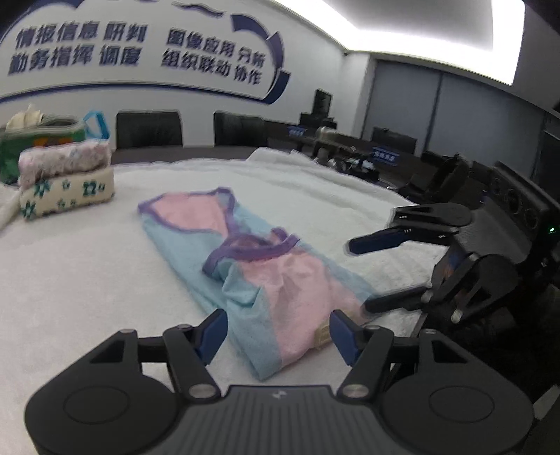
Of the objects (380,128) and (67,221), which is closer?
(67,221)

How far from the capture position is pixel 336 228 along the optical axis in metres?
0.44

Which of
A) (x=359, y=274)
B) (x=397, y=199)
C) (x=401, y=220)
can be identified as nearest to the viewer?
(x=401, y=220)

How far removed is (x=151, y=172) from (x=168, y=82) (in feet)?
7.73

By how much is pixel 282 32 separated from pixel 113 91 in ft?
7.83

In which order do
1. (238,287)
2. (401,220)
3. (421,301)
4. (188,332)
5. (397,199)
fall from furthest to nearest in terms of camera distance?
(397,199)
(401,220)
(238,287)
(421,301)
(188,332)

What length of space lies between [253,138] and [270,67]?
187.7cm

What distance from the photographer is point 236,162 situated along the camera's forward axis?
78.4 cm

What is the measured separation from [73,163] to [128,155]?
0.56m

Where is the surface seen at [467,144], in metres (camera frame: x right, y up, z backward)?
(2.938, 1.710, -3.039)

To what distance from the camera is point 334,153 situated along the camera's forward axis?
1.04 meters

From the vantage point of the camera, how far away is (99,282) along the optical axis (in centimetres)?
20.4

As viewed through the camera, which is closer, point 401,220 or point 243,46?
point 401,220

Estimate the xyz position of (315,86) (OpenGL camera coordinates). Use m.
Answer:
(0.578, 2.695, -3.557)

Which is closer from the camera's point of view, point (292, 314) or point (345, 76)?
point (292, 314)

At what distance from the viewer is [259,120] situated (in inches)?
75.79

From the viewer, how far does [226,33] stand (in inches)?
85.80

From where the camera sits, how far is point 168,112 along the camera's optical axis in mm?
1512

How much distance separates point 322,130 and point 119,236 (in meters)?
1.44

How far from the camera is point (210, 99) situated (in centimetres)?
256.3

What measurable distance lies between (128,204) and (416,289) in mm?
422

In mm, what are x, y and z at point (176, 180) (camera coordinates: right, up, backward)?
(-231, 163, -533)

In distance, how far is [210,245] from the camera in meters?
0.30
